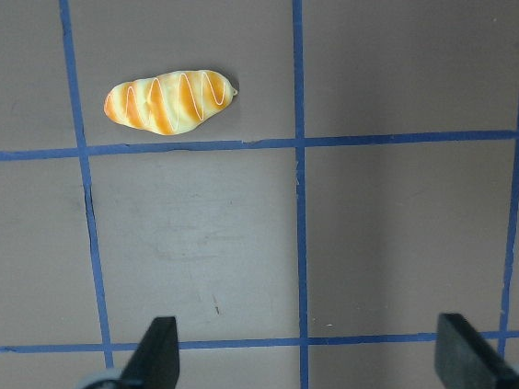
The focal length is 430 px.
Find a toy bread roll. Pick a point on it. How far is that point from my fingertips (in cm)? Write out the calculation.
Where the fingertips would meet: at (308, 323), depth ~ 15.9 cm
Toy bread roll: at (172, 103), depth ~ 43.0 cm
Ahead = object depth - fingertip depth = 43.0 - 15.9 = 27.1 cm
Right of the fingertips ~ -11.6 cm
Down from the fingertips ~ -15.4 cm
Total distance = sqrt(ahead**2 + right**2 + down**2) = sqrt(27.1**2 + (-11.6)**2 + (-15.4)**2) = 33.3 cm
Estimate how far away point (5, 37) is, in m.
0.449
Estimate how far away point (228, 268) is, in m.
0.506
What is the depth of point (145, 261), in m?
0.505
